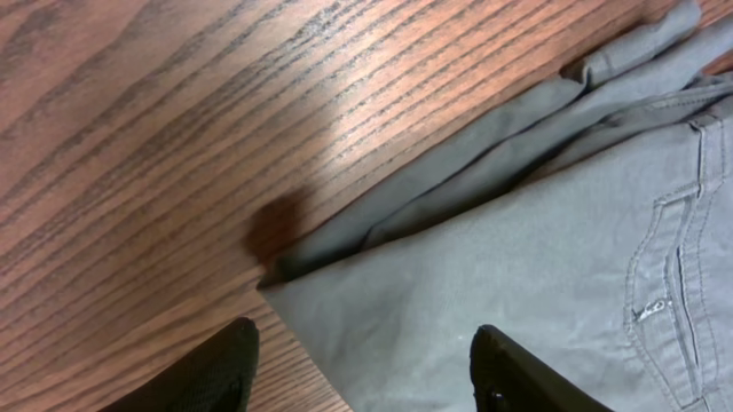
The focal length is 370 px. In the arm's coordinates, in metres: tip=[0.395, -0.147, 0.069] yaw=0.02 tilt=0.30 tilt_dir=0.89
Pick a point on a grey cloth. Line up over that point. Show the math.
Grey cloth: at (545, 232)
Spot straight below the gripper: (333, 242)
Error right in the picture ~ 0.108 m
Error up in the picture ~ -0.001 m
Picture right, in the arm's axes = (cos(yaw), sin(yaw)) = (cos(0.02), sin(0.02)) = (1.000, 0.020)
Picture up, in the arm's axes = (-sin(yaw), cos(yaw)) = (-0.020, 1.000)
Move = error right * picture right + error up * picture up = 0.108 * (1.000, 0.020) + (-0.001) * (-0.020, 1.000) = (0.108, 0.001) m
New position = tip + move = (0.395, -0.147) + (0.108, 0.001) = (0.503, -0.146) m
Distance to move = sqrt(0.108**2 + 0.001**2) = 0.108 m
Lined up already (within 0.02 m)? 0.108 >= 0.02, so no
